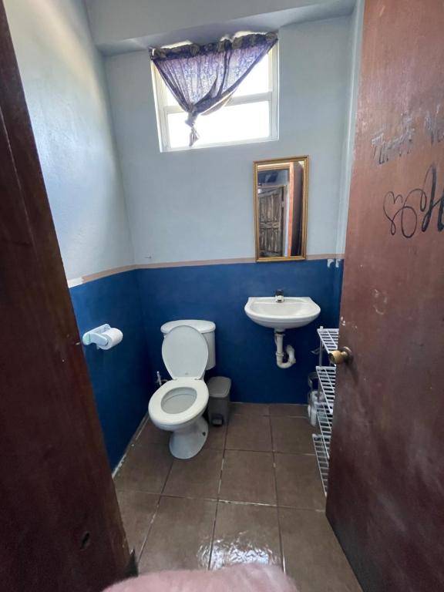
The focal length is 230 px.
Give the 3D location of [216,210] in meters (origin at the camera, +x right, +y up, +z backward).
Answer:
(-0.04, 0.61, -1.62)

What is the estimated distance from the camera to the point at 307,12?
4.07 ft

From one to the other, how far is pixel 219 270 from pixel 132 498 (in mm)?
1496

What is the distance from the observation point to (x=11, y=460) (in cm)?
41

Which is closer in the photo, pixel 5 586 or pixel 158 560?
pixel 5 586

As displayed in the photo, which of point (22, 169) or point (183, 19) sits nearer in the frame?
point (22, 169)

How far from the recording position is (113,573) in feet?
2.27

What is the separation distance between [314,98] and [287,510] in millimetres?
2337

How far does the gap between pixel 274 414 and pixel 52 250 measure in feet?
6.11

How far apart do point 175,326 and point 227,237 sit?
76 centimetres

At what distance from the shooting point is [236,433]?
1673 millimetres

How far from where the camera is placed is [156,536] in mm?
1127

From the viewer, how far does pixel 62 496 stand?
52 cm

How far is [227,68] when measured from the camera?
1.44 m

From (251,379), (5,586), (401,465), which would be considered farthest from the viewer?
(251,379)

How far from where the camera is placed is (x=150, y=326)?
1902 millimetres

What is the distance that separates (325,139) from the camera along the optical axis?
144cm

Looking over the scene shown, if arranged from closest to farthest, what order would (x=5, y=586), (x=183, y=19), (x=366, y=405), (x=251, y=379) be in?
(x=5, y=586), (x=366, y=405), (x=183, y=19), (x=251, y=379)

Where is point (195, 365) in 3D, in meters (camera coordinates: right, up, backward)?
(-0.20, -0.53, -1.73)

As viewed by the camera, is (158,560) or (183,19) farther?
(183,19)

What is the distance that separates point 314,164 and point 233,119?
25.2 inches

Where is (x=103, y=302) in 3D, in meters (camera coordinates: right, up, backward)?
(-0.73, -0.04, -1.42)

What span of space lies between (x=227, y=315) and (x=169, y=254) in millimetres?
647
